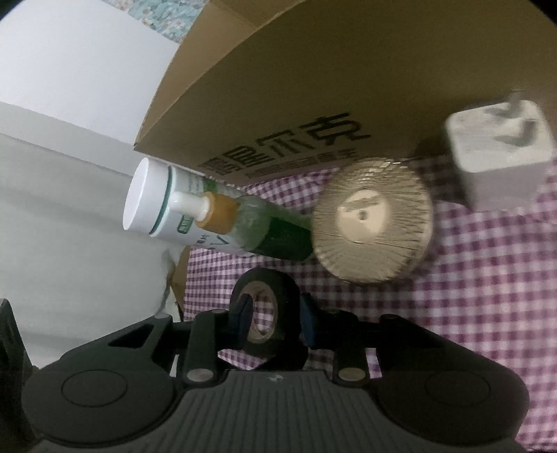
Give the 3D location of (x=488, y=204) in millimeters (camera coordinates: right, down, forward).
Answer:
(95, -16, 88)

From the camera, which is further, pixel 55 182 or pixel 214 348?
pixel 55 182

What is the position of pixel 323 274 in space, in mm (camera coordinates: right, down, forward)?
(29, 22, 160)

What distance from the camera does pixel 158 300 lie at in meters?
1.057

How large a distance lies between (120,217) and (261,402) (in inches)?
42.39

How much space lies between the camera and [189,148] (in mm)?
161

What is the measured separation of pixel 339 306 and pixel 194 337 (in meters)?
0.095

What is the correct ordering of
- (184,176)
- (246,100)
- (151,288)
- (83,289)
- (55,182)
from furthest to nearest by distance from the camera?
(151,288) > (83,289) > (55,182) > (184,176) > (246,100)

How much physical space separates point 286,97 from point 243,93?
18mm

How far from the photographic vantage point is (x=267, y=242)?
0.140m

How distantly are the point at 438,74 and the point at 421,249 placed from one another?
0.211 feet

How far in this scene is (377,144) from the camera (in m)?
0.124

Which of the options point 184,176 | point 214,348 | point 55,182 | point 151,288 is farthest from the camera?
point 151,288

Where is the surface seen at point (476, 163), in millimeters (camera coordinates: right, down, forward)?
(69, -26, 68)

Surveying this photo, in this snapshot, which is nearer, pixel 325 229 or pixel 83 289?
pixel 325 229

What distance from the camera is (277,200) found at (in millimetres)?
200

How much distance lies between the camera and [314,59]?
0.241 ft

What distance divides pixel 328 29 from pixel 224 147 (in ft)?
0.363

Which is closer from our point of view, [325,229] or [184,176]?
[325,229]

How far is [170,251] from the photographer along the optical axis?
42.97 inches

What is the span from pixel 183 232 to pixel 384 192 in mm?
121

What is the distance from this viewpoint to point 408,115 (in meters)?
0.093

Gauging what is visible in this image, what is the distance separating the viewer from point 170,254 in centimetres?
109.2
